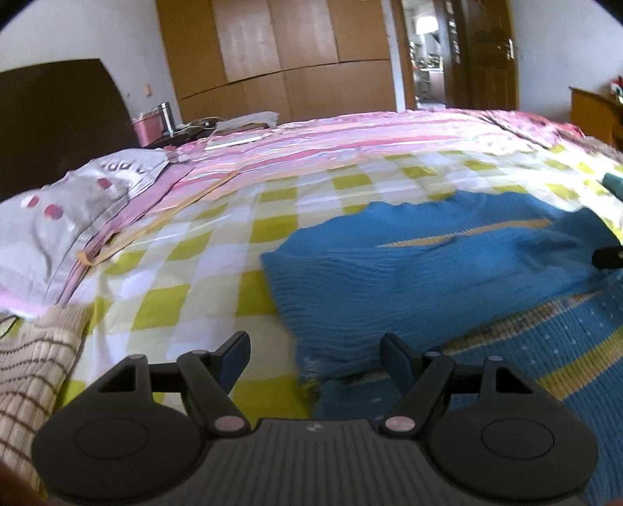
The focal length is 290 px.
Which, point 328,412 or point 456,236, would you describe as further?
point 456,236

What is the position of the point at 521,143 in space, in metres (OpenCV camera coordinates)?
(0.526, -0.323, 0.543)

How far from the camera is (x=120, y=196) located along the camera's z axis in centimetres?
49.9

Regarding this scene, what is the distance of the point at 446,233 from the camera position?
0.260 meters

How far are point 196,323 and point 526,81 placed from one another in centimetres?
274.1

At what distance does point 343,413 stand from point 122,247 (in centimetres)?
41.5

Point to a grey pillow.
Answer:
(62, 218)

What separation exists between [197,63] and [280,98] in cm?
71.7

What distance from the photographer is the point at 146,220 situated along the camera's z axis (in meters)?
0.481

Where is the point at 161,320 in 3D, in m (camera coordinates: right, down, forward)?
(-0.136, 0.045, 0.233)

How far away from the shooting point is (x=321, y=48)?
1.651 metres

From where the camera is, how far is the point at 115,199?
1.574 ft

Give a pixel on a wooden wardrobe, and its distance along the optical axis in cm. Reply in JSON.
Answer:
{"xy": [280, 51], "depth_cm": 164.5}

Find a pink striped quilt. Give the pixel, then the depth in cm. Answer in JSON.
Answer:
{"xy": [351, 136], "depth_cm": 71.4}

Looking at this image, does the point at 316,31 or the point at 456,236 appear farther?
the point at 316,31

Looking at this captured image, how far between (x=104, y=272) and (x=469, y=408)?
1.397 feet

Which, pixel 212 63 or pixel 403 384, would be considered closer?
pixel 403 384

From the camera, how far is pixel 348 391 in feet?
0.516

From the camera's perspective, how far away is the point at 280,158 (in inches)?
25.67

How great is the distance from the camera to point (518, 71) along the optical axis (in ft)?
4.940
